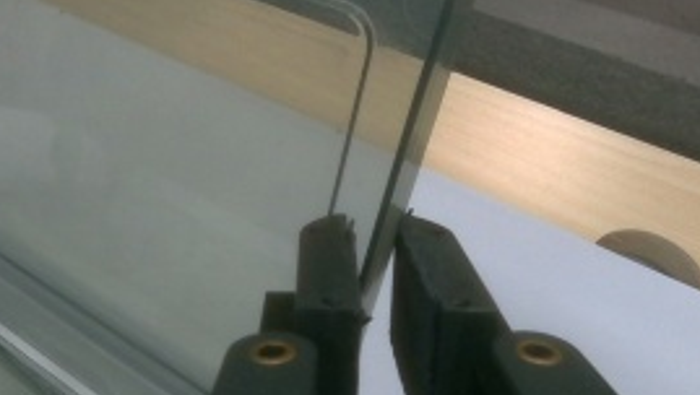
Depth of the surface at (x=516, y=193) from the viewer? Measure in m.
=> 0.287 m
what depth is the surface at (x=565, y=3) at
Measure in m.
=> 1.641 m
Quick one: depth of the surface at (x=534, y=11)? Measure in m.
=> 1.614 m
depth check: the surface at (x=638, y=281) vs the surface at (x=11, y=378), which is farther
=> The surface at (x=638, y=281)
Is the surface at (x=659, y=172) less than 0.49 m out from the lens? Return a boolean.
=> True
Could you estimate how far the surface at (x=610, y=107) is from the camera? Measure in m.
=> 1.361 m
